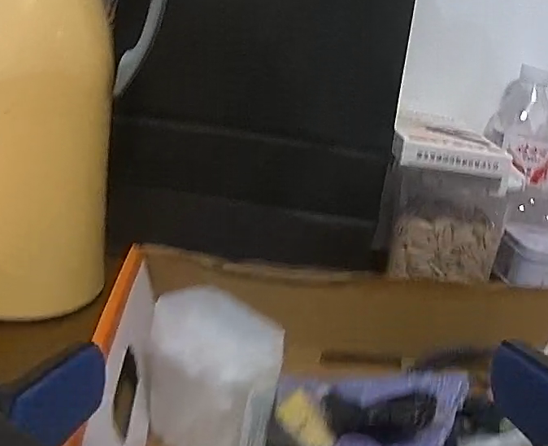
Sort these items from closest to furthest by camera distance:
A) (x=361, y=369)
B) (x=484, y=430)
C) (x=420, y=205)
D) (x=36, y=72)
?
(x=484, y=430) < (x=36, y=72) < (x=361, y=369) < (x=420, y=205)

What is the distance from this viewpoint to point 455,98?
0.619 metres

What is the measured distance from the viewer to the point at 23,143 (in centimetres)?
36.9

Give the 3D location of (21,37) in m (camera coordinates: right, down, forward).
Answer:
(-0.162, -0.116, 0.351)

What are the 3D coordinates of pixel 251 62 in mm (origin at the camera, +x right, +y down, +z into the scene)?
(-19, -135, 502)

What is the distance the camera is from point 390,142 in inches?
20.10

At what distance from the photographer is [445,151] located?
1.555 feet

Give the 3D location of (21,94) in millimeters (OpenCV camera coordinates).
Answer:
(-162, -80, 358)

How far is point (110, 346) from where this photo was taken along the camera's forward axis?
0.283 meters

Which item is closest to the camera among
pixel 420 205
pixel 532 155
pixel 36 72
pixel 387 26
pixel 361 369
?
pixel 36 72

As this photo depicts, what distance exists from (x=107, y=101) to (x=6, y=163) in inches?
3.38

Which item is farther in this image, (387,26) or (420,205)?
(420,205)

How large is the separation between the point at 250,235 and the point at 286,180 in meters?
0.059

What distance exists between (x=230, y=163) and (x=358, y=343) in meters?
0.197

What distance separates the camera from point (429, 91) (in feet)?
2.024

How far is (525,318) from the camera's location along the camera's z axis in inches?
16.66

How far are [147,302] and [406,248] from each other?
25.6 centimetres

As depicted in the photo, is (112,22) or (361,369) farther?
(112,22)

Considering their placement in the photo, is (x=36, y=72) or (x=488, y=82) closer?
(x=36, y=72)

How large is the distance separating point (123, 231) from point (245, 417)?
30.5 centimetres

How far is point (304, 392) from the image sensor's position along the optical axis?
0.283 metres

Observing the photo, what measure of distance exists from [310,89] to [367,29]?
0.070 meters

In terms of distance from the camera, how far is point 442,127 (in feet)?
1.804
